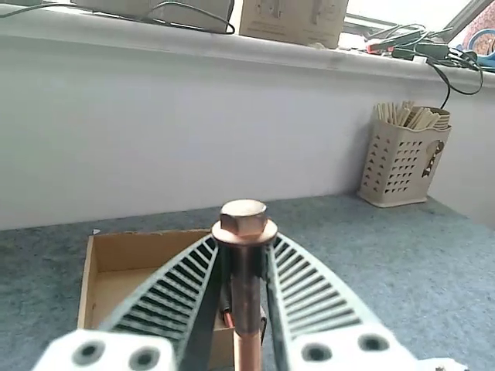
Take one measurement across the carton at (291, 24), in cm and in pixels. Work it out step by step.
Physical span ≈ 15.0 cm
Edges: (240, 24), (343, 24)
Span in the image = 343 - 240 = 103 px
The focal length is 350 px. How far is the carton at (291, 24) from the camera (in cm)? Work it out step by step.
Distance = focal length · physical span / span in the image = 350 · 15.0 / 103 = 51.0 cm
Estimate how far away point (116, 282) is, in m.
0.380
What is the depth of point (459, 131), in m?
0.673
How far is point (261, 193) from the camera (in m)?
0.606
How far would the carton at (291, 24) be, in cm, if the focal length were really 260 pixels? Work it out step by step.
Distance = focal length · physical span / span in the image = 260 · 15.0 / 103 = 37.9 cm
